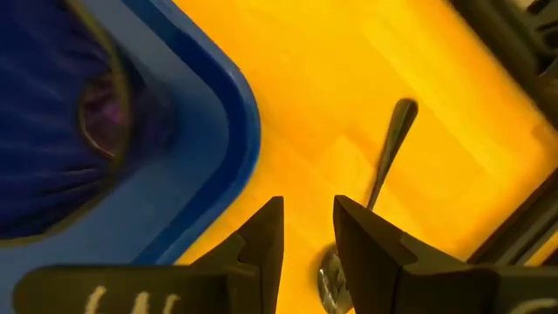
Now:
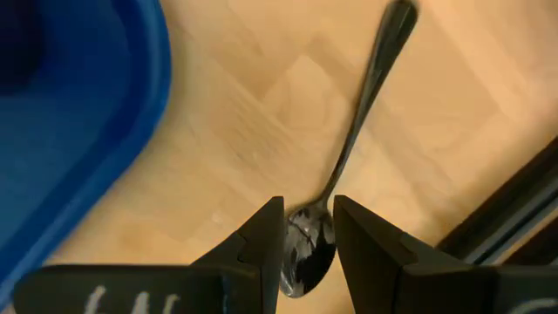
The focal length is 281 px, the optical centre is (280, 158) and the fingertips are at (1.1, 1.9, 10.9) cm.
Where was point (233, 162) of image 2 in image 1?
[293, 209]
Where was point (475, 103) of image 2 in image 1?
[466, 167]
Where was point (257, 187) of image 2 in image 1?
[310, 229]
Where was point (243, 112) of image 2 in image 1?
[301, 174]
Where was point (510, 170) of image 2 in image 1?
[502, 217]
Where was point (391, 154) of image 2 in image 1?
[405, 204]
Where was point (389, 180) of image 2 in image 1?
[405, 222]
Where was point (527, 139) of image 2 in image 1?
[511, 194]
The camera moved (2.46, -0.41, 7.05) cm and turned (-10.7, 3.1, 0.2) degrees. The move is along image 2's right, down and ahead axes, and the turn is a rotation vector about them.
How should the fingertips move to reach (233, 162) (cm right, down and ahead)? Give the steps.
Match in image 1: (293, 209)
Lens distortion: small
With the camera's turn undone = (293, 209) rotated by (10.7, -3.1, -0.2) degrees = (278, 156)
Disparity in x = 278 - 233 = 45 px
Pixels from centre = 278 - 280 = -2 px
Depth = (focal length * move right - pixels from centre * move ahead) / disparity = (281 * 2.46 - (-2) * 7.05) / 45 = (691.26 - (-14.1)) / 45 = 705.36 / 45 = 15.7 cm
Right of the camera = (x - centre x) * depth / focal length = (233 - 280) * 15.7 / 281 = -2.6 cm
Down from the camera = (y - centre y) * depth / focal length = (162 - 158) * 15.7 / 281 = 0.2 cm
Offset = (right, down, depth) - fingertips = (-2.6, 0.2, 15.7) - (1.1, 1.9, 10.9) = (-3.7, -1.7, 4.8) cm
Would the fingertips close on that exact spot? no
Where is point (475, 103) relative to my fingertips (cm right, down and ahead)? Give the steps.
Match in image 1: (466, 167)
Lens distortion: small
With the camera's turn undone = (466, 167) rotated by (10.7, -3.1, -0.2) degrees = (447, 114)
Disparity in x = 447 - 475 = -28 px
Pixels from centre = 447 - 280 = 167 px
Depth = (focal length * move right - pixels from centre * move ahead) / disparity = (281 * 2.46 - 167 * 7.05) / (-28) = (691.26 - 1177.35) / (-28) = -486.09 / (-28) = 17.4 cm
Right of the camera: about 12.2 cm
Down from the camera: about -3.5 cm
Offset = (right, down, depth) - fingertips = (12.2, -3.5, 17.4) - (1.1, 1.9, 10.9) = (11.1, -5.4, 6.5) cm
Would the fingertips close on that exact spot? no
